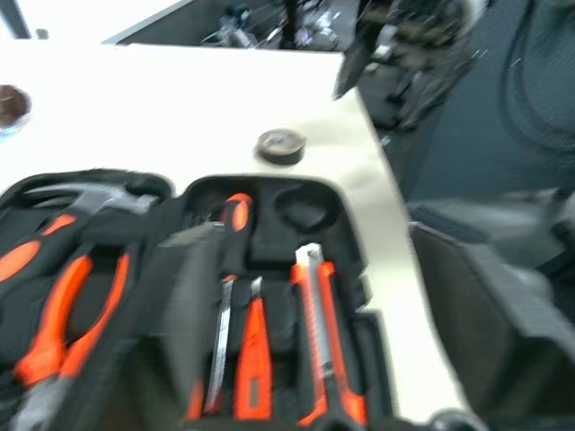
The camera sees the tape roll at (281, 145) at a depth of 16 inches.
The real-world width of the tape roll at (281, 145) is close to 2 inches.
